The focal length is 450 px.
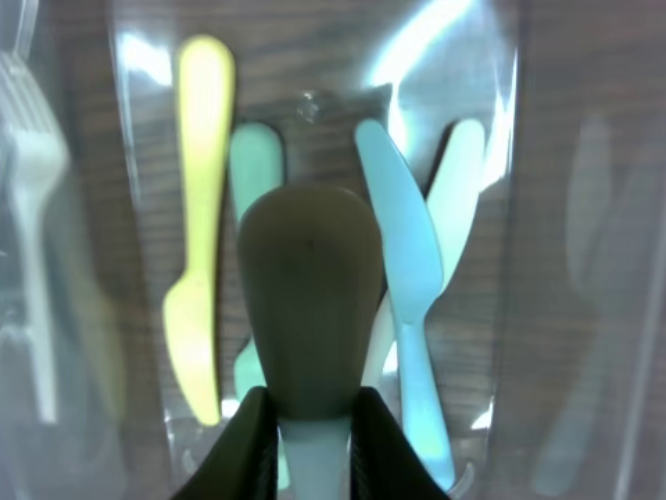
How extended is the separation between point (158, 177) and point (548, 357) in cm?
19.2

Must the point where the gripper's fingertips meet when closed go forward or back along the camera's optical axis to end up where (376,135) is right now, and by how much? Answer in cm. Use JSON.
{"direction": "forward", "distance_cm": 8.1}

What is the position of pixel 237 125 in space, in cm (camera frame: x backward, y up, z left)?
(-18.7, 5.2, 4.0)

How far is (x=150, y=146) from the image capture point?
19.1 cm

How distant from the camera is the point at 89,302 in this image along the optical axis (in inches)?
8.40

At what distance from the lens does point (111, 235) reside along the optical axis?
20.4 centimetres

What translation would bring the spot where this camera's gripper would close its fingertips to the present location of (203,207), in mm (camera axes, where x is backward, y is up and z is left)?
(-95, 53, 50)

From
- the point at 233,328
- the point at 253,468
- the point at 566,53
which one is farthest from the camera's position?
the point at 233,328

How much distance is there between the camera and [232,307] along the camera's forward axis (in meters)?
0.21

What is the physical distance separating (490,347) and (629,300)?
61 mm

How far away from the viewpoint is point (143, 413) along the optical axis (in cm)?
22.8

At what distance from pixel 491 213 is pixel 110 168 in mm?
167

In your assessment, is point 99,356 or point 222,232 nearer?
point 222,232

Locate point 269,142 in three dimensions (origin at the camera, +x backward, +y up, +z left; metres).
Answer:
(-0.181, 0.044, 0.026)

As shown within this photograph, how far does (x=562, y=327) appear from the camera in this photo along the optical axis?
20.3 cm

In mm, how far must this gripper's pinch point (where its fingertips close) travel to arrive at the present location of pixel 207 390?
139

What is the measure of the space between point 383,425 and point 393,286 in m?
0.12

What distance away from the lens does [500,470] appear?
0.22m

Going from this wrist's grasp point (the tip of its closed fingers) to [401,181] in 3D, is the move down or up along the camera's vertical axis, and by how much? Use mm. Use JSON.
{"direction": "up", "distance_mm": 61}

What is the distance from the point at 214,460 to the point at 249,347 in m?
0.15

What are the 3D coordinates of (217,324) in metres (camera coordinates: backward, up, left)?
(-0.211, -0.035, 0.055)

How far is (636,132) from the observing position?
7.09 inches

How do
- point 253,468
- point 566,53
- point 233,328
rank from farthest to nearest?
point 233,328 → point 566,53 → point 253,468

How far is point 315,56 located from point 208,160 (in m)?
0.06

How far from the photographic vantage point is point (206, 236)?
0.19 metres

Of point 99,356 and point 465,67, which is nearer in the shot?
point 465,67

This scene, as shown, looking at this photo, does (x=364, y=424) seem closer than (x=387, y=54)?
Yes
